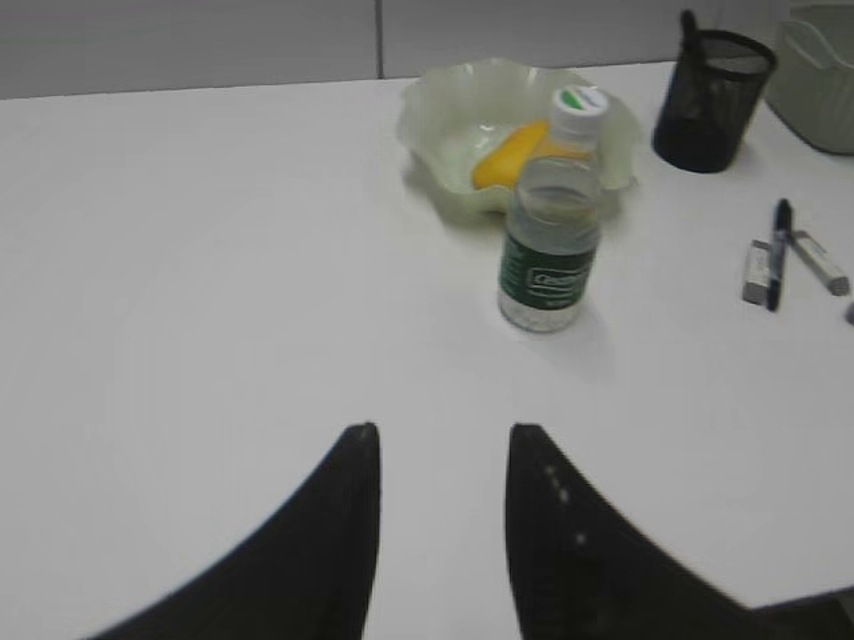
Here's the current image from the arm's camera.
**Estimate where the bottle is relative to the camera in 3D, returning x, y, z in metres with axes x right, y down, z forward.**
(0.076, -0.044, 0.398)

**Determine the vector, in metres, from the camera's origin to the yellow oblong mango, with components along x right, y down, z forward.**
(0.061, -0.106, 0.535)

